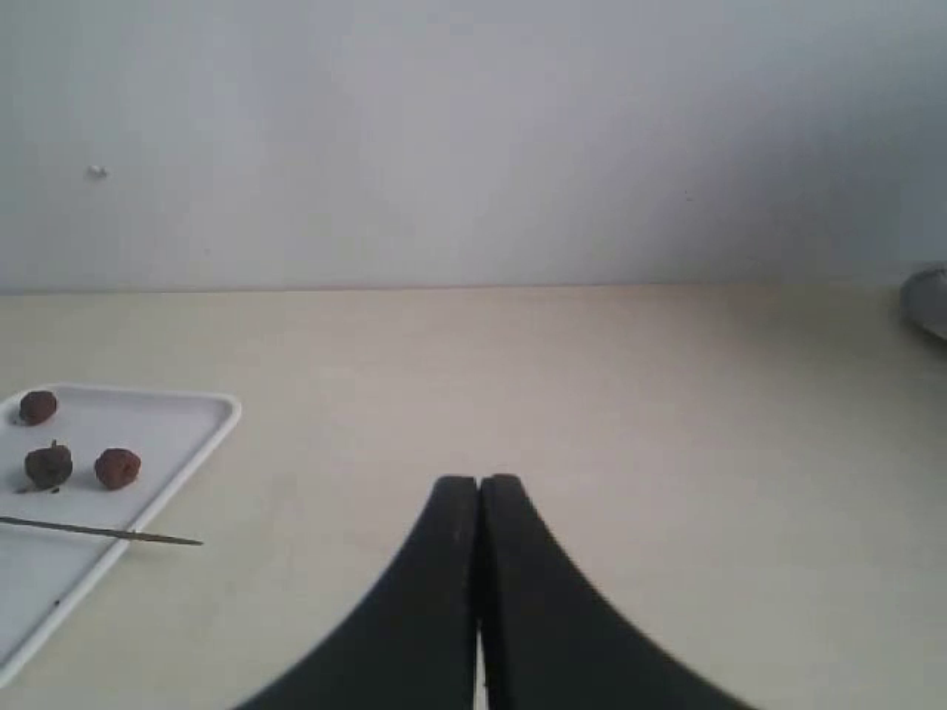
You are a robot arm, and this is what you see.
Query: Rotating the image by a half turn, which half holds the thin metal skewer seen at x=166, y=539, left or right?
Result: right
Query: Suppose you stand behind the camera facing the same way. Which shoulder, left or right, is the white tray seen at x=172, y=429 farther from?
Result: right
